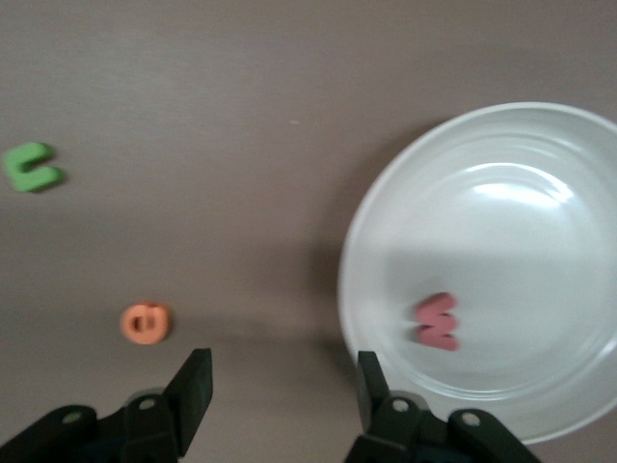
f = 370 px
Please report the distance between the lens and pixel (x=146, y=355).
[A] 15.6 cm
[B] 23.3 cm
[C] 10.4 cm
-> B
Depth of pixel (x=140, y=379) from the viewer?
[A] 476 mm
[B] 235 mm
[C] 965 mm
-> B
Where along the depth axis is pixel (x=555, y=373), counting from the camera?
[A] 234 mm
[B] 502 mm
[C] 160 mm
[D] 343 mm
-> A
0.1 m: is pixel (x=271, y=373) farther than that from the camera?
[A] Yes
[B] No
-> A
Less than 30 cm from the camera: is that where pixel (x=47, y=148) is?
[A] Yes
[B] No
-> A
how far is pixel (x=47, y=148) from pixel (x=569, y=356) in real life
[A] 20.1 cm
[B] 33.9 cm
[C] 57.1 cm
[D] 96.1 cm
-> B
